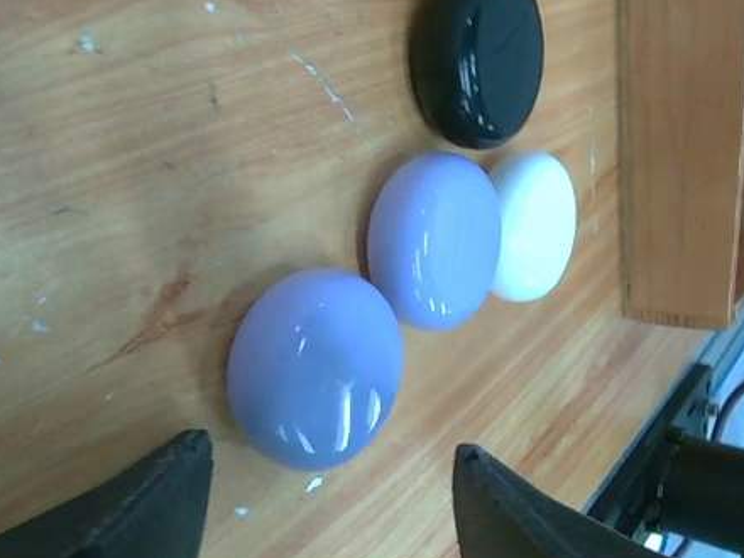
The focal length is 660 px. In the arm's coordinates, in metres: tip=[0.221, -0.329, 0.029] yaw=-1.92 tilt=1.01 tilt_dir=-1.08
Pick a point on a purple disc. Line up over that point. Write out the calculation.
Purple disc: pixel (313, 372)
Going straight down, the gripper lands at: (312, 449)
Offset right in the image ≈ 0.000 m
Offset up in the image ≈ 0.018 m
Image right, in the arm's axes = (cos(yaw), sin(yaw)) = (cos(-1.92), sin(-1.92)) = (-0.342, -0.940)
Image up, in the arm's axes = (-sin(yaw), cos(yaw)) = (0.940, -0.342)
Move = offset right × image right + offset up × image up = 0.000 × (-0.342, -0.940) + 0.018 × (0.940, -0.342) = (0.017, -0.006) m
New position = tip + move = (0.221, -0.329) + (0.017, -0.006) = (0.238, -0.335) m
Distance to move = √(0.017² + (-0.006)²) = 0.018 m
Already lined up (within 0.02 m)? 0.018 < 0.02, so yes
